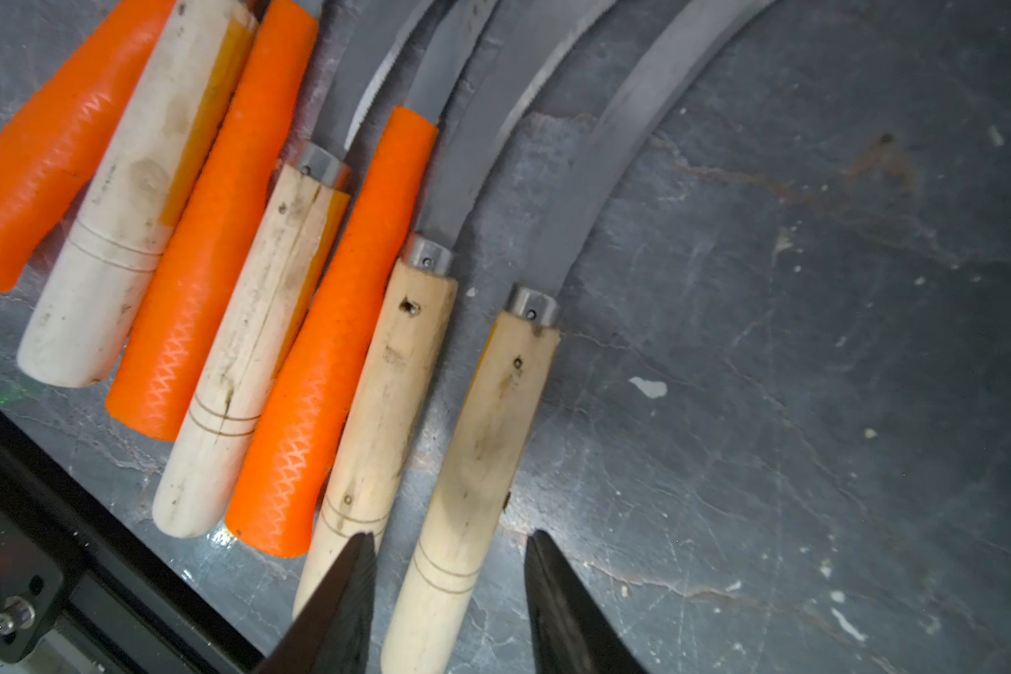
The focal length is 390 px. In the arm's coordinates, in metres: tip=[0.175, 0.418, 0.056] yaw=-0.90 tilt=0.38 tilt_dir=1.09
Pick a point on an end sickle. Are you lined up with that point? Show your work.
End sickle: at (475, 455)
Where the gripper would land: (464, 503)
Gap right in the image ≈ 0.003 m
Gap up in the image ≈ 0.014 m
Image right, in the arm's axes = (cos(yaw), sin(yaw)) = (cos(-0.90), sin(-0.90)) = (0.622, -0.783)
Image up, in the arm's axes = (-sin(yaw), cos(yaw)) = (0.783, 0.622)
Move = gap right × image right + gap up × image up = 0.003 × (0.622, -0.783) + 0.014 × (0.783, 0.622) = (0.013, 0.006) m
Goal = tip + move = (0.175, 0.418) + (0.013, 0.006) = (0.188, 0.424) m
Distance to move = √(0.013² + 0.006²) = 0.014 m
Lined up (within 0.02 m)? 0.014 < 0.02, so yes
